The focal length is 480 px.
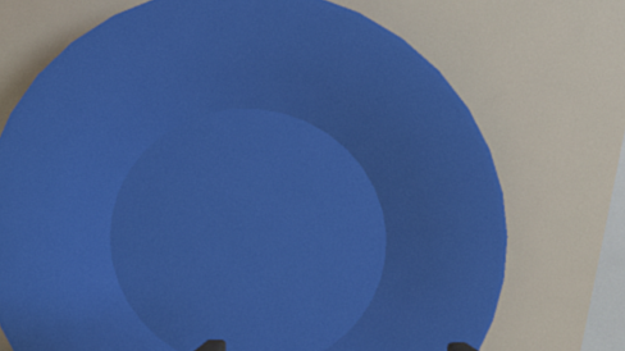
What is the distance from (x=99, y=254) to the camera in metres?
0.191

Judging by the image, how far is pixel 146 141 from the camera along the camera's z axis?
18.2cm

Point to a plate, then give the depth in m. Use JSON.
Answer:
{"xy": [242, 204], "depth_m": 0.190}

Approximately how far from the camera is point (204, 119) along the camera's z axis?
182 millimetres

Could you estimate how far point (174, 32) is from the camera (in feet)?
0.537

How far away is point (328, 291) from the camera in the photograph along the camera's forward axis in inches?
7.87

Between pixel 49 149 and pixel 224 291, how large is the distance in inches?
3.41

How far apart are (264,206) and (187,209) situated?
0.100 feet

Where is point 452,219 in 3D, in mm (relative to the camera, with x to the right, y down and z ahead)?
(53, 17, 185)

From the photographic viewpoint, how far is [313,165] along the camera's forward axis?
0.188 metres

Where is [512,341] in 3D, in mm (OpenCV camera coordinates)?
(86, 71, 213)

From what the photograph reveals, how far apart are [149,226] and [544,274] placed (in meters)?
0.164

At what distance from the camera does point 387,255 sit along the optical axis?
19.7 cm

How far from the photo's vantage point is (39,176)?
17.4cm
